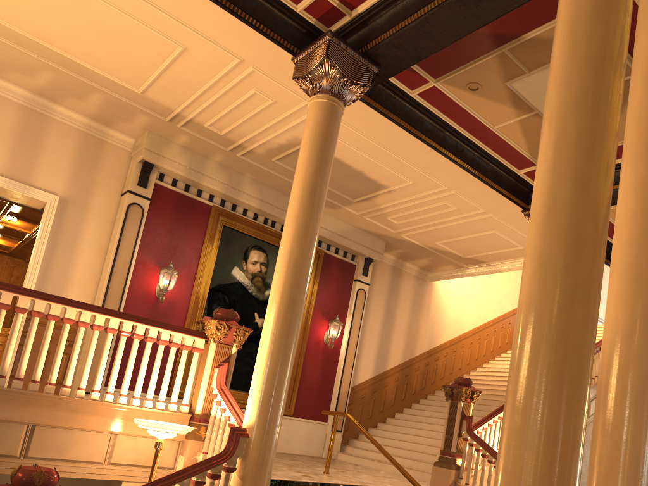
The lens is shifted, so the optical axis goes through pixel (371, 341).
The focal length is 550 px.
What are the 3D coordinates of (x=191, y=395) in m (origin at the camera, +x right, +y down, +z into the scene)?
(-1.93, 0.60, 6.05)

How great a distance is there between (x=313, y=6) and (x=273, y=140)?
316 centimetres

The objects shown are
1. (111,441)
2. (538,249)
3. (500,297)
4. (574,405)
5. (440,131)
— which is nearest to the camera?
(574,405)

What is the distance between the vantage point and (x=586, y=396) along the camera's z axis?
2.31 m

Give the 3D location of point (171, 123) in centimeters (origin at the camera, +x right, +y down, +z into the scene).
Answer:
(-305, -333, 842)

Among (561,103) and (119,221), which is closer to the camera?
(561,103)

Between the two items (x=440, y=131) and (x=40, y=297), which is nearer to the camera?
(x=40, y=297)

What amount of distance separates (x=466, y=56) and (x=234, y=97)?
3299 mm

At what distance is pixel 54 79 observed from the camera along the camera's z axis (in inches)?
303

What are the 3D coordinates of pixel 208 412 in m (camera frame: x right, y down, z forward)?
(-1.70, 0.78, 5.94)

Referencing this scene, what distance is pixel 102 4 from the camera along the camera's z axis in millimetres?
6039

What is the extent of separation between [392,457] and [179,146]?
6208 millimetres

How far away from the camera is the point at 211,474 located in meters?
4.70

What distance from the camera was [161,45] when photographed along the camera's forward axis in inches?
259

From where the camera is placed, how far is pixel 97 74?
7.41 metres

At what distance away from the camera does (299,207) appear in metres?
5.26

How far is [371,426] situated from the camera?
1260 cm

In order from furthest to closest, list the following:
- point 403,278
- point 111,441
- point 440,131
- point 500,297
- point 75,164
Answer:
point 500,297, point 403,278, point 75,164, point 440,131, point 111,441

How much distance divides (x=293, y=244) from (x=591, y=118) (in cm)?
323

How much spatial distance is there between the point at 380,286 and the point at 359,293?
102cm

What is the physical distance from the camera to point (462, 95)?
21.0ft

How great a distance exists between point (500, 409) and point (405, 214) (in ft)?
13.2
